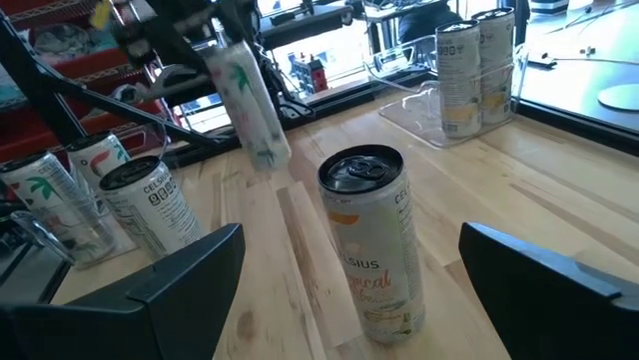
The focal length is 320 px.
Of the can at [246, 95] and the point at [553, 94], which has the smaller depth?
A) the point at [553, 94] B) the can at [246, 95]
B) the can at [246, 95]
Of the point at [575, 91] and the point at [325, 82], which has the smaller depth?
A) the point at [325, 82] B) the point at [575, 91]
B) the point at [575, 91]
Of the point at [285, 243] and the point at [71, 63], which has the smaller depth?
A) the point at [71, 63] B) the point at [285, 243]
B) the point at [285, 243]
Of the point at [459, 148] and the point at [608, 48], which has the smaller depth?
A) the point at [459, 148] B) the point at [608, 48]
A) the point at [459, 148]
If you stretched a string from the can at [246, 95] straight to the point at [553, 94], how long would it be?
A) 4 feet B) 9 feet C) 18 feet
B) 9 feet
